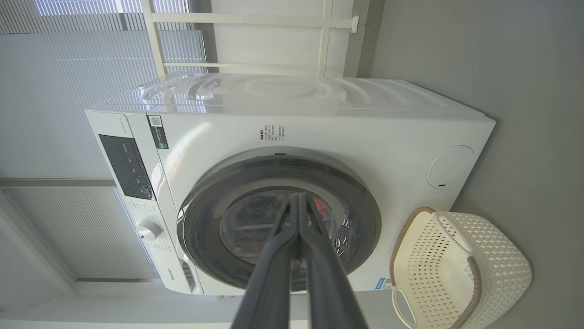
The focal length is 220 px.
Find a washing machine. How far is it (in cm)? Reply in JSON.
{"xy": [220, 142], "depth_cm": 40.1}
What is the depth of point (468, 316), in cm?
32.3
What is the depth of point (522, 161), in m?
0.384
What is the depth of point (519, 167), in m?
0.388
